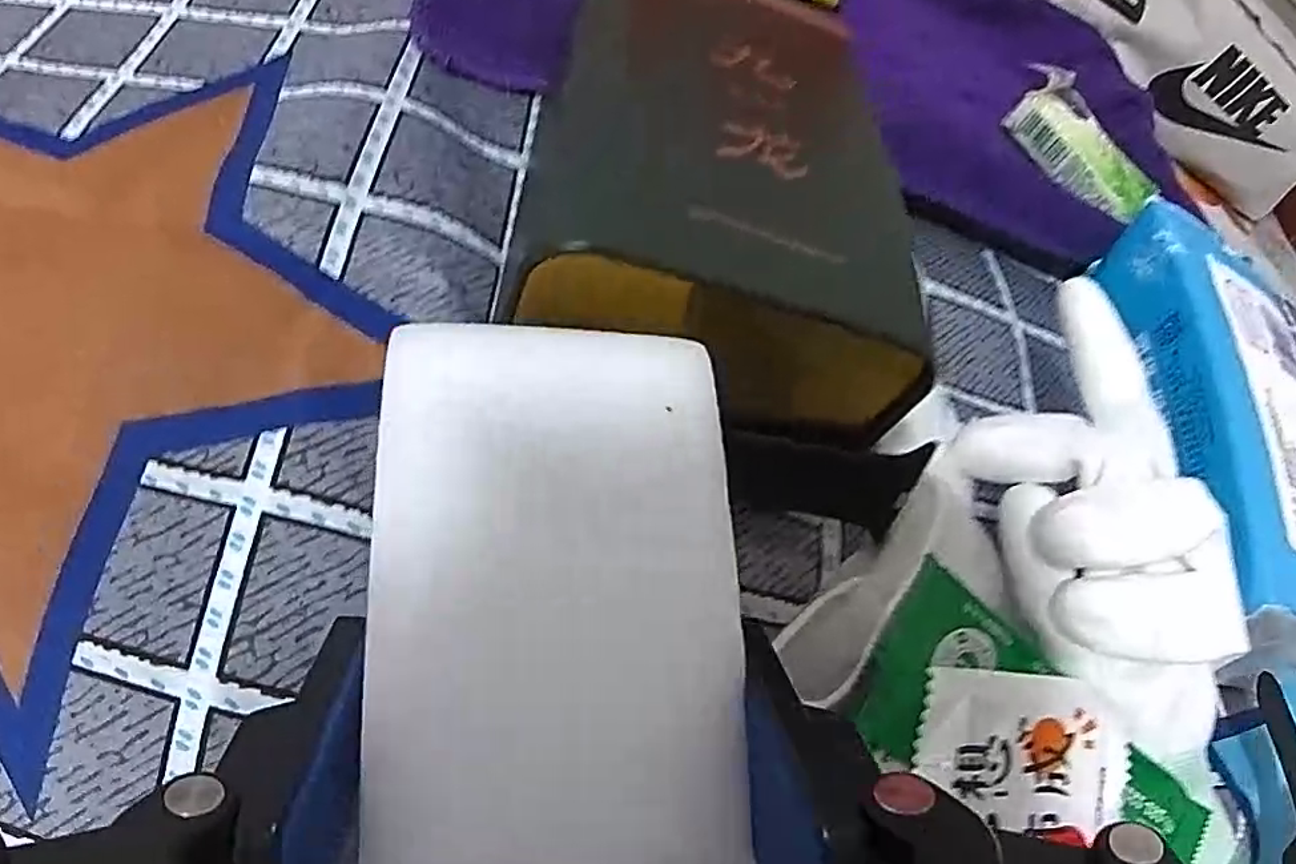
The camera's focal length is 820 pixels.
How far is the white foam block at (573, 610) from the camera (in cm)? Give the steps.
Real size ~ 4.9 cm
Endpoints: (367, 610), (737, 610)
Size in the image = 737 - 367 = 370 px
Depth = focal length * real size / size in the image = 820 * 4.9 / 370 = 10.9 cm
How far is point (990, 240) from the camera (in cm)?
26.7
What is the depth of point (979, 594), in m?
0.161
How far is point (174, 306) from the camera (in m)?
0.167
